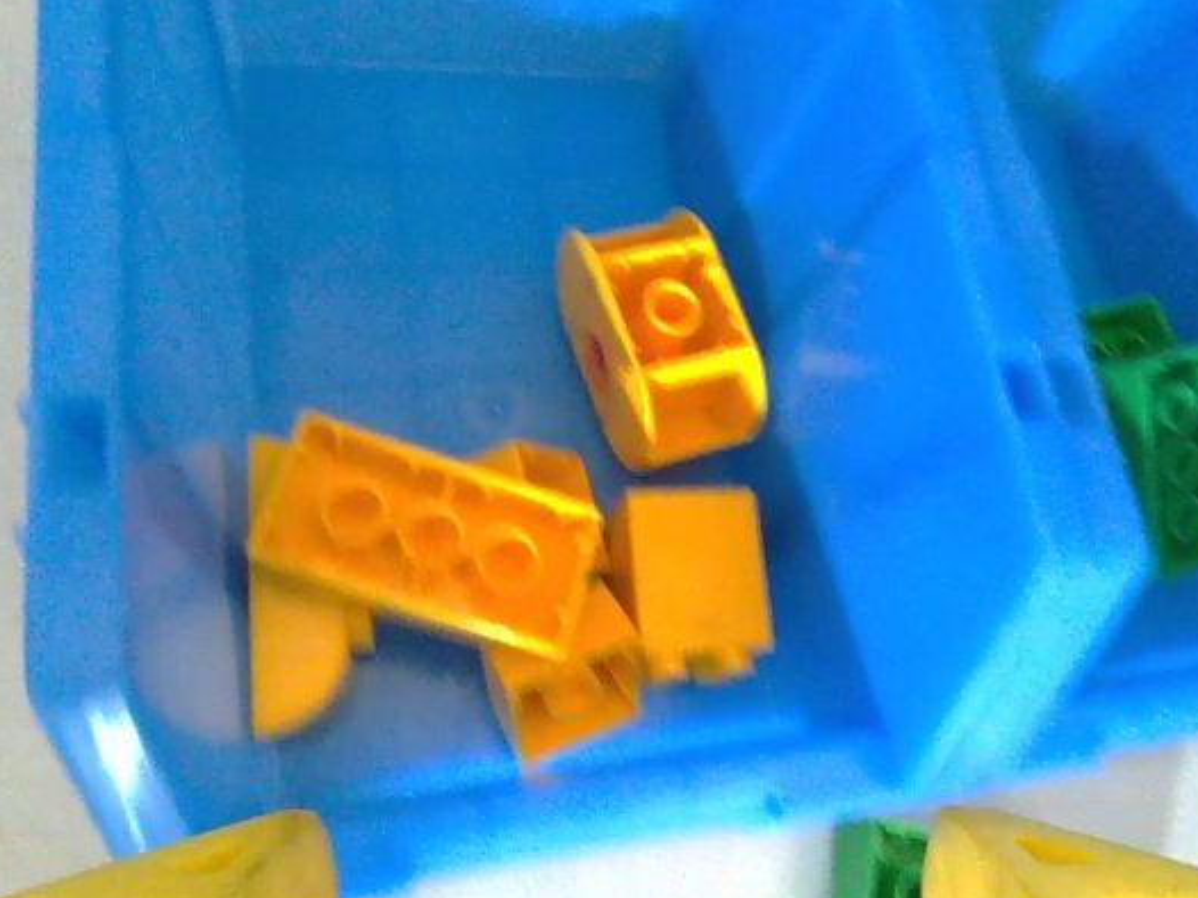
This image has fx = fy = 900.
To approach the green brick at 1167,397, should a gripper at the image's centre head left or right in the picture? right
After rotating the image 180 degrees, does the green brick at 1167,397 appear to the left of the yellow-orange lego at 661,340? yes
